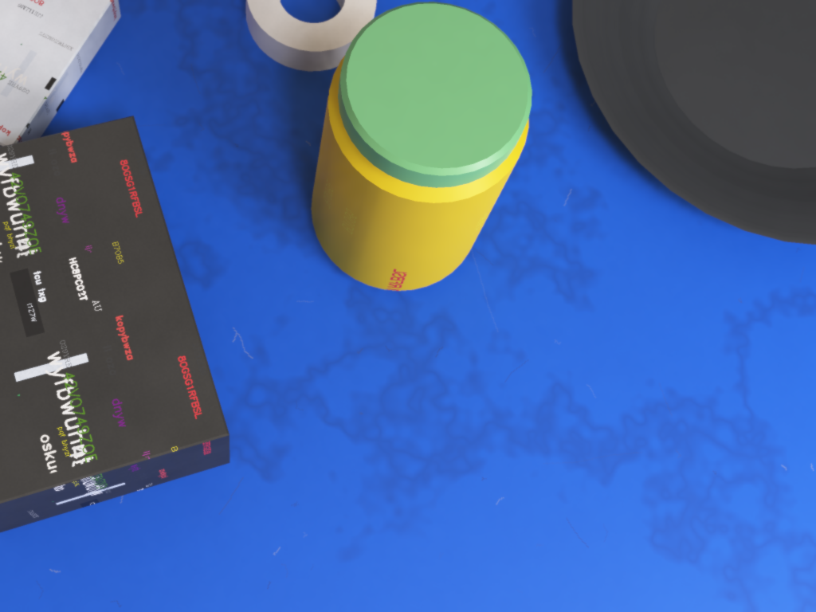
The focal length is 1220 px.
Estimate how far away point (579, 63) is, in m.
0.61
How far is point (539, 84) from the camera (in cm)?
60.5
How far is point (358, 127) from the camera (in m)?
0.44
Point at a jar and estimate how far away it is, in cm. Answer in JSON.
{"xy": [417, 143], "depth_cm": 44.2}
